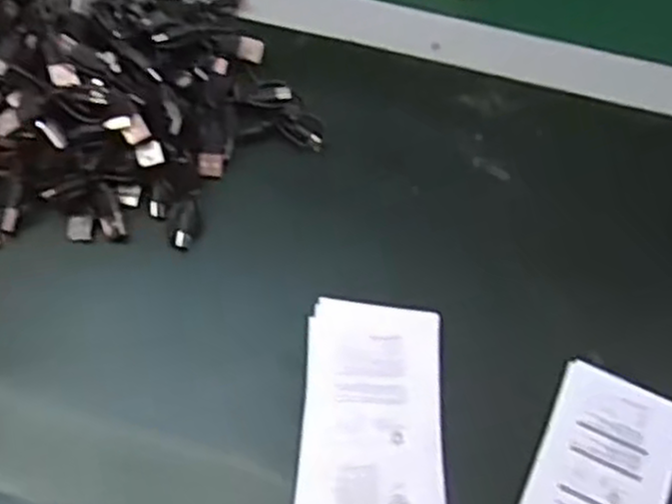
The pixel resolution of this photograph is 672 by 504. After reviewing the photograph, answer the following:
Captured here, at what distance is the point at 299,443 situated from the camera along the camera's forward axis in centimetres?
37.3

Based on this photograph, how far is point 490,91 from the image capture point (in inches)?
18.70

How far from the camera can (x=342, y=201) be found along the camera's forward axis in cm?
43.4

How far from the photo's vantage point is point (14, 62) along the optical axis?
1.255 feet

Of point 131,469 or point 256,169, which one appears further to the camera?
point 256,169

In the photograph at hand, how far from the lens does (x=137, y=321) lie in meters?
0.405

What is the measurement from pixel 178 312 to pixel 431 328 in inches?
5.01

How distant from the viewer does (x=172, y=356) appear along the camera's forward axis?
400 mm

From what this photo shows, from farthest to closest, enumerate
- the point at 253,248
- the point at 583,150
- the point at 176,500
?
1. the point at 583,150
2. the point at 253,248
3. the point at 176,500

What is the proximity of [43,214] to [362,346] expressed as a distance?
0.605ft

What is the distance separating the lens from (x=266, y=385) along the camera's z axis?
15.32 inches

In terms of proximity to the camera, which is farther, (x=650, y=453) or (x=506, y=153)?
(x=506, y=153)

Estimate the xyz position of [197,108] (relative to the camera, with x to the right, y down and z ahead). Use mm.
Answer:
(-75, -78, 425)

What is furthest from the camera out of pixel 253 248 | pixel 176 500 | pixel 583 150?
pixel 583 150

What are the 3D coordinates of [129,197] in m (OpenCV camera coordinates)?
(-0.113, -0.030, 0.429)

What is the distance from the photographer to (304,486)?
364 millimetres

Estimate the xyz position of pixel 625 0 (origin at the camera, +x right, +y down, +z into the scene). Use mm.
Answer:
(232, -203, 655)

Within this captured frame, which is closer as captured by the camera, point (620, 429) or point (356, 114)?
point (620, 429)

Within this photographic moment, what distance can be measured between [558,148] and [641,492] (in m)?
0.183

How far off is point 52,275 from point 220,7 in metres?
0.194

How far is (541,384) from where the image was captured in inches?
16.22

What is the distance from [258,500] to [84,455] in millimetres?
87

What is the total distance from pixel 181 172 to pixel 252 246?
5.6 centimetres
